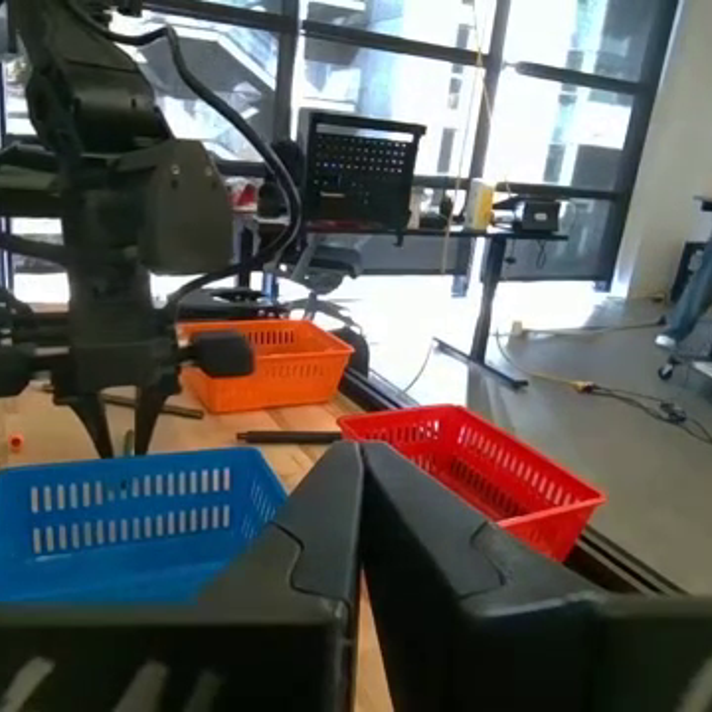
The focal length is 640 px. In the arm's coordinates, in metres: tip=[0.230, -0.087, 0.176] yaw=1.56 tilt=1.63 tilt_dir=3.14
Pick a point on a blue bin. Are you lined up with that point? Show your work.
Blue bin: at (119, 531)
Going straight down, the gripper lands: below the picture
Error right in the picture ≈ -0.102 m
Error up in the picture ≈ 0.229 m
Picture right, in the arm's axes = (cos(yaw), sin(yaw)) = (cos(1.56), sin(1.56)) = (0.011, 1.000)
Picture up, in the arm's axes = (-sin(yaw), cos(yaw)) = (-1.000, 0.011)
Move = error right × picture right + error up × picture up = -0.102 × (0.011, 1.000) + 0.229 × (-1.000, 0.011) = (-0.230, -0.099) m
New position = tip + move = (0.230, -0.087) + (-0.230, -0.099) = (0.000, -0.186) m
Distance to move = √((-0.230)² + (-0.099)²) = 0.250 m
Lined up (within 0.02 m)? 0.250 ≥ 0.02, so no
